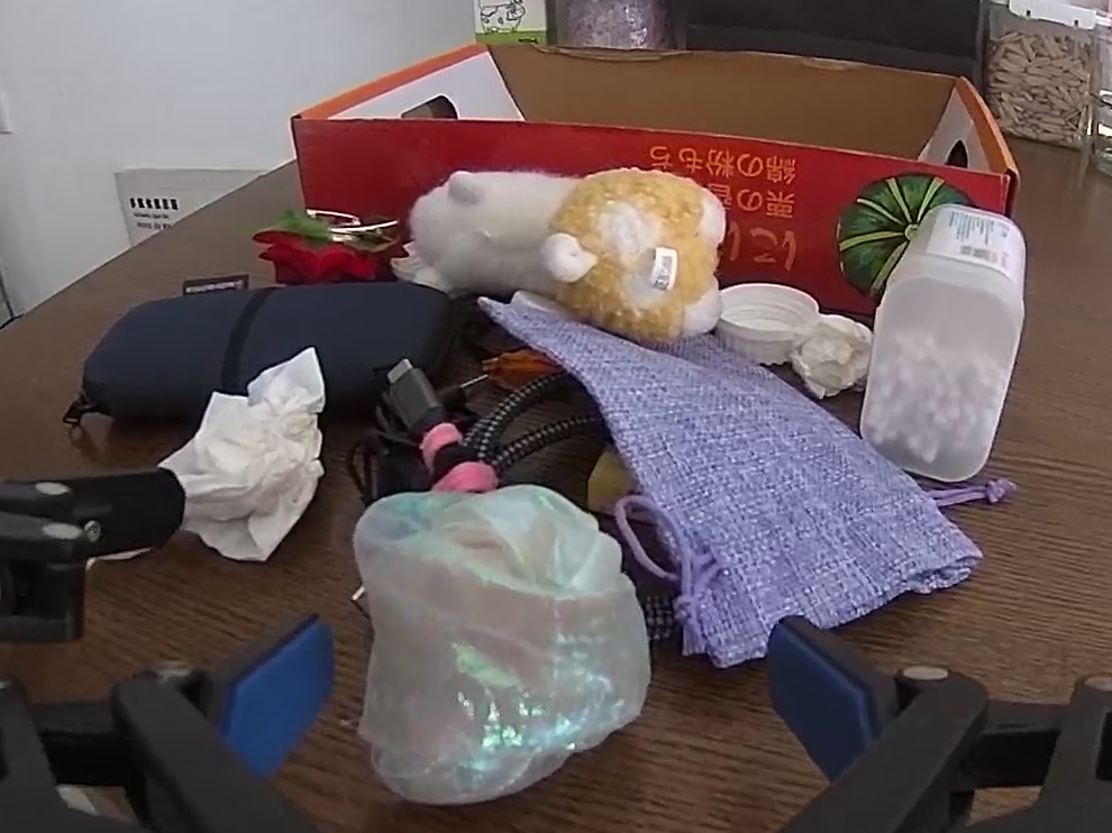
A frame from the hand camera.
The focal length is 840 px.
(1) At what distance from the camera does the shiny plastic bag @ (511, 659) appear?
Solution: 14.1 cm.
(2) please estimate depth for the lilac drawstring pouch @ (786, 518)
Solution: 20.3 cm.
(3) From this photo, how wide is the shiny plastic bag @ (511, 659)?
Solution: 5.3 cm.
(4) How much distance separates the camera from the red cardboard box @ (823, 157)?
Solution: 30.4 cm.
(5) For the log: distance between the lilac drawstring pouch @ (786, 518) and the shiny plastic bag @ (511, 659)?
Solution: 9.2 cm.
